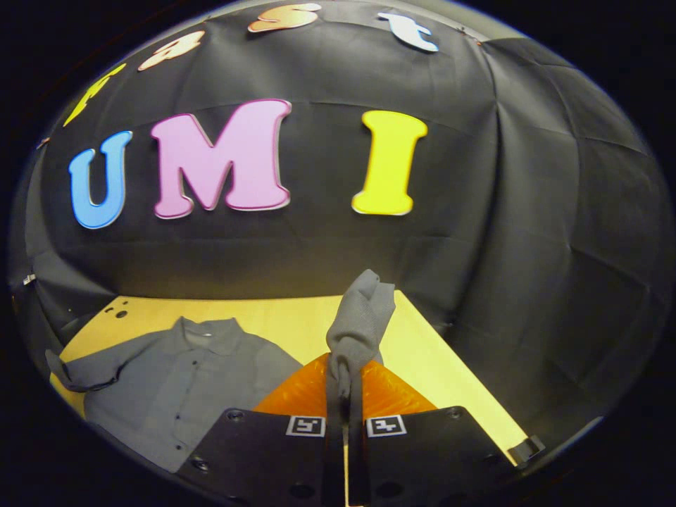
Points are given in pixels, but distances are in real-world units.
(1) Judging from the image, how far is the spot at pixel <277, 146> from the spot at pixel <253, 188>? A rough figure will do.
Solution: around 12 centimeters
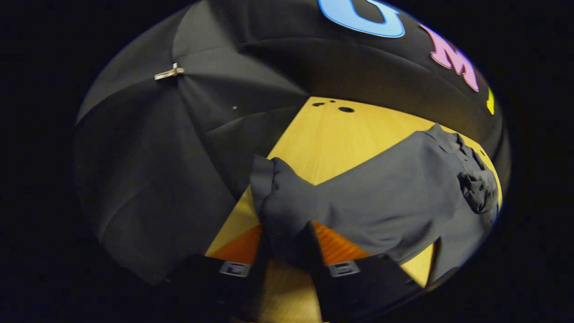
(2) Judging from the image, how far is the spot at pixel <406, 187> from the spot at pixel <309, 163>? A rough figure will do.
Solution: around 16 centimeters
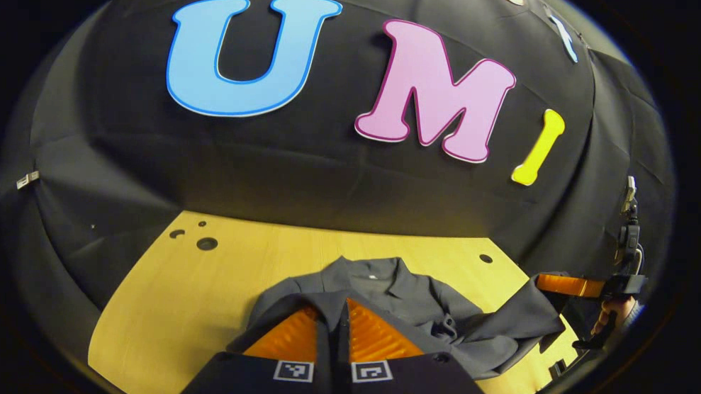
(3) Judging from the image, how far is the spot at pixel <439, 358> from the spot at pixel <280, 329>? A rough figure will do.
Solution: around 8 centimeters
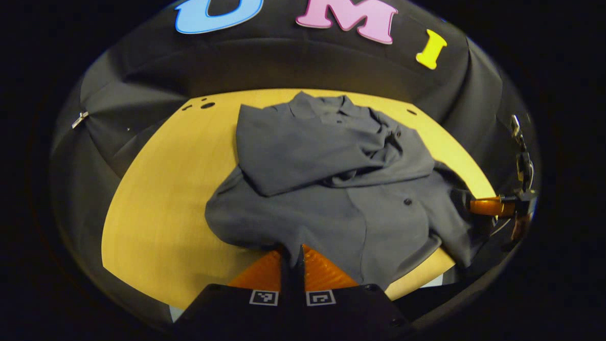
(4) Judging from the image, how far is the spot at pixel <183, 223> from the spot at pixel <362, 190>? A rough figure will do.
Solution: around 28 centimeters
